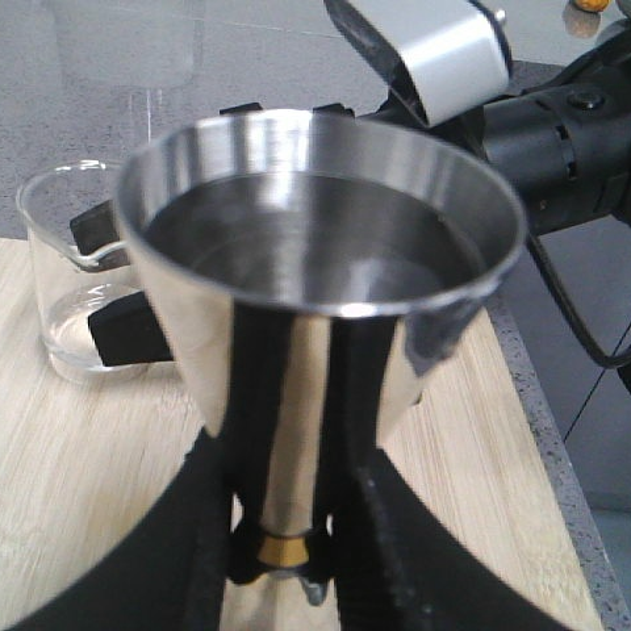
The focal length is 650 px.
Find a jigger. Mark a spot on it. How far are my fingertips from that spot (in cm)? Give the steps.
Where the fingertips would meet: at (286, 473), depth ≈ 11.6 cm
Jigger: at (318, 255), depth ≈ 10.9 cm
Forward = object depth − fingertip depth = 10.9 − 11.6 = -0.7 cm
Right of the fingertips ≈ 0.5 cm
Down from the fingertips ≈ -3.9 cm
Total distance = √(forward² + right² + down²) = √((-0.7)² + 0.5² + (-3.9)²) = 4.0 cm
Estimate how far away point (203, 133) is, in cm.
10.1
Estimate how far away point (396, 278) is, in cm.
10.5
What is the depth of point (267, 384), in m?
0.078
